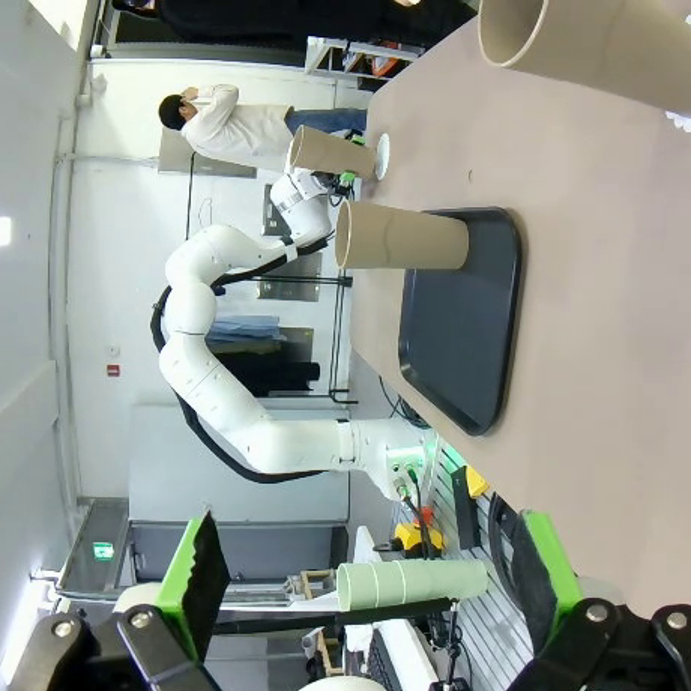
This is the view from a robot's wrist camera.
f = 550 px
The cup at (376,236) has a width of 7.0 cm.
